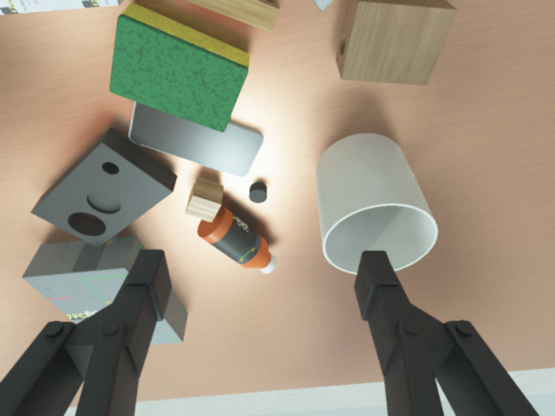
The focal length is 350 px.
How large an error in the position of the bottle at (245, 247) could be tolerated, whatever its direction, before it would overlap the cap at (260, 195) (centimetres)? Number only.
3.4
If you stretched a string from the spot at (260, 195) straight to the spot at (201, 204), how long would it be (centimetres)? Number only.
7.4
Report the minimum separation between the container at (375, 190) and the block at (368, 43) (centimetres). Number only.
7.8
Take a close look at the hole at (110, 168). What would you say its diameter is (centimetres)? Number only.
1.8
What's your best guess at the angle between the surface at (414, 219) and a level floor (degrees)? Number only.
89
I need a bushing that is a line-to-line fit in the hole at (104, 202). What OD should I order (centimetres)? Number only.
4.0
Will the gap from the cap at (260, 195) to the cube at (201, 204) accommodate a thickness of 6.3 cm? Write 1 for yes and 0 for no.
0
